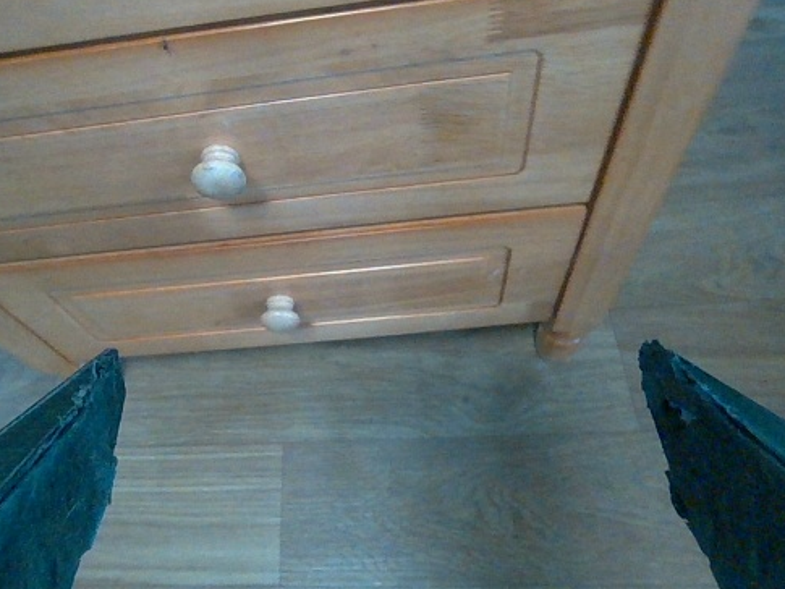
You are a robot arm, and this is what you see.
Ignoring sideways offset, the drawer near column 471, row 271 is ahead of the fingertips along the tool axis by 0.267 m.
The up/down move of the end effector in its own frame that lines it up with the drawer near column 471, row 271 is 0.166 m down.
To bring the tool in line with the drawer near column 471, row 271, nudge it right.
